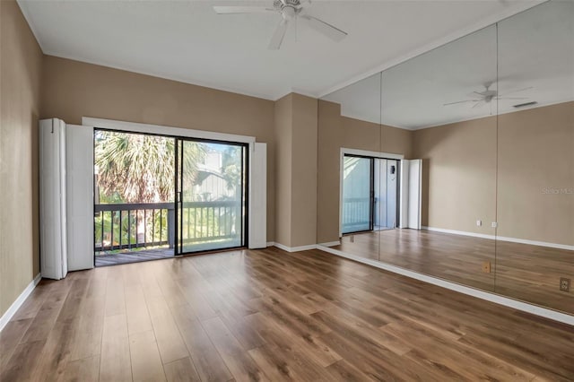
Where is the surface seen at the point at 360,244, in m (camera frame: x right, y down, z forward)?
(1.29, 0.93, 4.50)

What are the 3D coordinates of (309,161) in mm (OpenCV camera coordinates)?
(448, -571, 5059)

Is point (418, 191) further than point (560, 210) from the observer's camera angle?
Yes

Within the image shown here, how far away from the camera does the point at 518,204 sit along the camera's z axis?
262cm

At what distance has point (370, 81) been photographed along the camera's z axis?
4.16 m

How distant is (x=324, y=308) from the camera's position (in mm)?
2582

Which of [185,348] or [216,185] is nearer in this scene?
[185,348]

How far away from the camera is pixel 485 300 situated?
108 inches

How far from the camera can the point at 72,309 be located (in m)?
2.50

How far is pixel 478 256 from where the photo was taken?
3.00 meters

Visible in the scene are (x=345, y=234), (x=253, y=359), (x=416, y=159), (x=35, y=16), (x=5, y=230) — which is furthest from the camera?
(x=345, y=234)

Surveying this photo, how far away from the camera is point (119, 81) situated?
3.96m

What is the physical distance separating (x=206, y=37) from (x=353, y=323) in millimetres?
3526

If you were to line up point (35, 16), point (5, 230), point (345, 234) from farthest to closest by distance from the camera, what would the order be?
point (345, 234) → point (35, 16) → point (5, 230)

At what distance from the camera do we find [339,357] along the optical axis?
181 centimetres

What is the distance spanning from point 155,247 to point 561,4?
22.2ft

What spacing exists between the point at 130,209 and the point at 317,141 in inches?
156

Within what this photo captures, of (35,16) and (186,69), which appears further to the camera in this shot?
(186,69)

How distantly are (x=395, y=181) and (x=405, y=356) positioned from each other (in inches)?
116

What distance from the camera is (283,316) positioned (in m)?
2.39

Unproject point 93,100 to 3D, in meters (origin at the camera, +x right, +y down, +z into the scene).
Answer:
(-2.84, -1.33, 3.80)

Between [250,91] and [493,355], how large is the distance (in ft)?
16.1

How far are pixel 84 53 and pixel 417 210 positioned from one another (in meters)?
5.29
